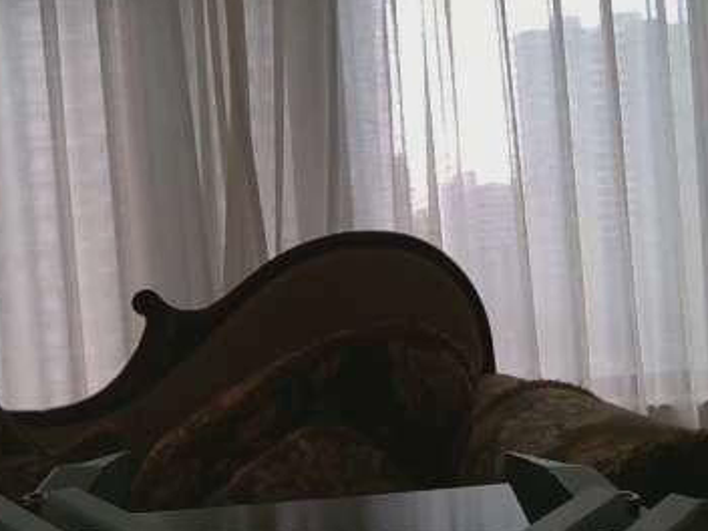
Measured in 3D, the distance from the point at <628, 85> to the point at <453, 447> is 5.2ft.
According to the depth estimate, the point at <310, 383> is 5.1ft from the camera.
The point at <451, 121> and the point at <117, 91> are 3.4ft apart.
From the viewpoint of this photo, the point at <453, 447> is 5.0ft away.
